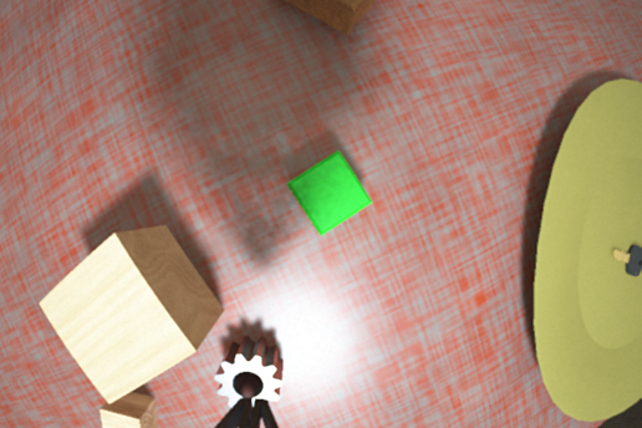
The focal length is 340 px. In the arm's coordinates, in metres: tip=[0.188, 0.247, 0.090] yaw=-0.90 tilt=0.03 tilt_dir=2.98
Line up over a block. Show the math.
Block: at (132, 310)
Where the gripper would land: (270, 328)
Offset right in the picture ≈ -0.046 m
Offset up in the picture ≈ 0.022 m
Picture right, in the arm's axes = (cos(yaw), sin(yaw)) = (cos(-0.90), sin(-0.90)) = (0.622, -0.783)
Picture up, in the arm's axes = (-sin(yaw), cos(yaw)) = (0.783, 0.622)
Move = offset right * picture right + offset up * picture up = -0.046 * (0.622, -0.783) + 0.022 * (0.783, 0.622) = (-0.011, 0.050) m
New position = tip + move = (0.188, 0.247) + (-0.011, 0.050) = (0.177, 0.297) m
Length of the move = sqrt((-0.011)^2 + 0.050^2) = 0.051 m
Lined up to begin with (within 0.02 m)? 0.051 >= 0.02, so no
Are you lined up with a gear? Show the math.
Gear: at (250, 362)
Where the gripper would land: (270, 328)
Offset right in the picture ≈ -0.006 m
Offset up in the picture ≈ -0.008 m
Picture right, in the arm's axes = (cos(yaw), sin(yaw)) = (cos(-0.90), sin(-0.90)) = (0.622, -0.783)
Picture up, in the arm's axes = (-sin(yaw), cos(yaw)) = (0.783, 0.622)
Move = offset right * picture right + offset up * picture up = -0.006 * (0.622, -0.783) + (-0.008) * (0.783, 0.622) = (-0.010, 0.000) m
New position = tip + move = (0.188, 0.247) + (-0.010, 0.000) = (0.178, 0.247) m
Length of the move = sqrt((-0.010)^2 + 0.000^2) = 0.010 m
Lined up (within 0.02 m)? 0.010 < 0.02, so yes
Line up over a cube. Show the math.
Cube: at (329, 193)
Where the gripper would land: (270, 328)
Offset right in the picture ≈ 0.025 m
Offset up in the picture ≈ 0.065 m
Picture right, in the arm's axes = (cos(yaw), sin(yaw)) = (cos(-0.90), sin(-0.90)) = (0.622, -0.783)
Picture up, in the arm's axes = (-sin(yaw), cos(yaw)) = (0.783, 0.622)
Move = offset right * picture right + offset up * picture up = 0.025 * (0.622, -0.783) + 0.065 * (0.783, 0.622) = (0.066, 0.021) m
New position = tip + move = (0.188, 0.247) + (0.066, 0.021) = (0.254, 0.268) m
Length of the move = sqrt(0.066^2 + 0.021^2) = 0.069 m
Lined up to begin with (within 0.02 m)? 0.069 >= 0.02, so no
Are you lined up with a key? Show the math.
Key: at (630, 259)
Where the gripper would land: (270, 328)
Offset right in the picture ≈ 0.237 m
Offset up in the picture ≈ 0.035 m
Picture right, in the arm's axes = (cos(yaw), sin(yaw)) = (cos(-0.90), sin(-0.90)) = (0.622, -0.783)
Picture up, in the arm's axes = (-sin(yaw), cos(yaw)) = (0.783, 0.622)
Move = offset right * picture right + offset up * picture up = 0.237 * (0.622, -0.783) + 0.035 * (0.783, 0.622) = (0.175, -0.164) m
New position = tip + move = (0.188, 0.247) + (0.175, -0.164) = (0.363, 0.083) m
Length of the move = sqrt(0.175^2 + (-0.164)^2) = 0.240 m
Lined up (within 0.02 m)? 0.240 >= 0.02, so no
